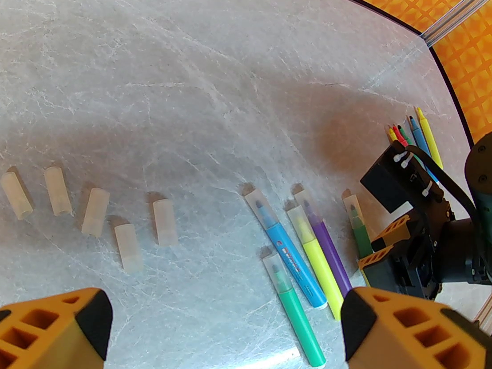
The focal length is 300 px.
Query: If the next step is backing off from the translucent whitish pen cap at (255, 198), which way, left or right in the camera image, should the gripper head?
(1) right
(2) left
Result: 2
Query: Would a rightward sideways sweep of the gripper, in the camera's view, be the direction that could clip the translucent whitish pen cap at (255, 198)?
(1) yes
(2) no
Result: 1
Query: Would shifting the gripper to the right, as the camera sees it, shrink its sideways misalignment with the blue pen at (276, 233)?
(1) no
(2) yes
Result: 2
